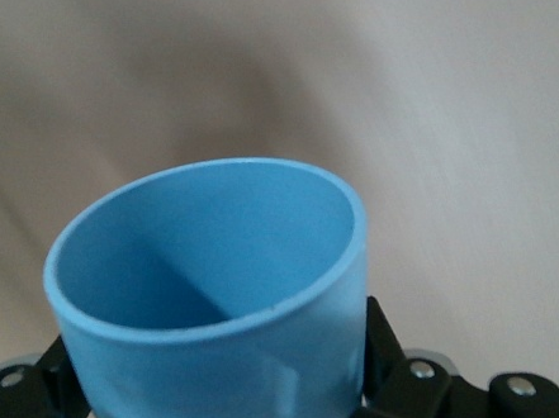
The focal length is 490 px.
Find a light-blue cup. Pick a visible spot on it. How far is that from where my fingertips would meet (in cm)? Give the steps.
Where the fingertips would meet: at (234, 318), depth ≈ 16.4 cm
Light-blue cup: at (205, 286), depth ≈ 16.5 cm
Forward = object depth - fingertip depth = 16.5 - 16.4 = 0.1 cm
Right of the fingertips ≈ -1.0 cm
Down from the fingertips ≈ -1.0 cm
Straight-line distance = sqrt(forward^2 + right^2 + down^2) = sqrt(0.1^2 + (-1.0)^2 + (-1.0)^2) = 1.4 cm
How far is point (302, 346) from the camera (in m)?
0.102
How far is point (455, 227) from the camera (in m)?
0.239
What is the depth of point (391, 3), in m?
0.227
